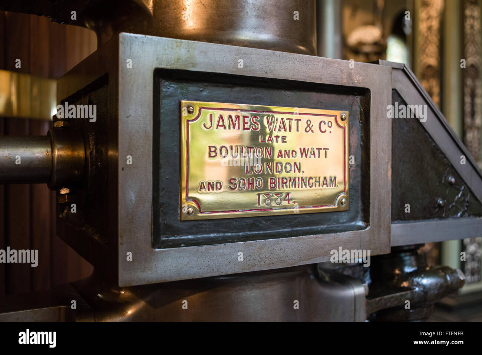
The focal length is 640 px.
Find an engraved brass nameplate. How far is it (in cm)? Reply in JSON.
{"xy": [262, 160], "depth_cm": 92.0}
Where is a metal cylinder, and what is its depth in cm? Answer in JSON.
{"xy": [67, 158], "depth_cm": 91.1}
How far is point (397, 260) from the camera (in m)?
1.174
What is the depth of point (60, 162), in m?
0.906
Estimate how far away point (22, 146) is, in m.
0.887
